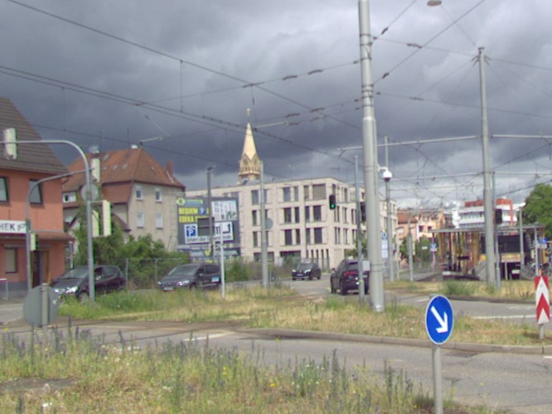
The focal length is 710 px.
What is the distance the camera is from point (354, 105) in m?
17.8

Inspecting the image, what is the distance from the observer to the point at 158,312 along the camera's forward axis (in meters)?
23.7

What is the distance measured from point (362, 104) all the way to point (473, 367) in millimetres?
9116

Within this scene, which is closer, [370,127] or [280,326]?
[280,326]

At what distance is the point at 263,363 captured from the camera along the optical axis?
10.5 m

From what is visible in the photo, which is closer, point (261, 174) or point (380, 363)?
point (380, 363)

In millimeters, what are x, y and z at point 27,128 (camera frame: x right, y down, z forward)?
(-14191, -4353, 42347)

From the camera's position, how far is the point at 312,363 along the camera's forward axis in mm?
10393

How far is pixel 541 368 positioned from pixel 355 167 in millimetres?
10895

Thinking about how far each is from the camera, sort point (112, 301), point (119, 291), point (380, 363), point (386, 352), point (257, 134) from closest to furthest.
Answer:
point (380, 363) → point (386, 352) → point (257, 134) → point (112, 301) → point (119, 291)

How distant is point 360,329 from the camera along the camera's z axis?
13945 mm

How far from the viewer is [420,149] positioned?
31763 mm

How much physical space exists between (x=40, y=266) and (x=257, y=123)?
23.9 meters

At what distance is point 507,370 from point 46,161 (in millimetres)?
35179

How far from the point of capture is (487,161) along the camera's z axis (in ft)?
99.6

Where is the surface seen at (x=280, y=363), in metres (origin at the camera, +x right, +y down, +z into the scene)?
(0.08, 2.26, 10.49)

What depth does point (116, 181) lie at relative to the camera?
264 feet

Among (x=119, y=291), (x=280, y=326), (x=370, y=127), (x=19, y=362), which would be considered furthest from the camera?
(x=119, y=291)

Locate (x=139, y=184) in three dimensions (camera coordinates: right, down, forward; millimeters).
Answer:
(-14759, -2348, 79841)

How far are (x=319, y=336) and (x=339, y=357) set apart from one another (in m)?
2.37

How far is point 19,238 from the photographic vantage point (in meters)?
37.3

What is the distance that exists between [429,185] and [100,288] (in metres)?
14.7

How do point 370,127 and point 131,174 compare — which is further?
point 131,174
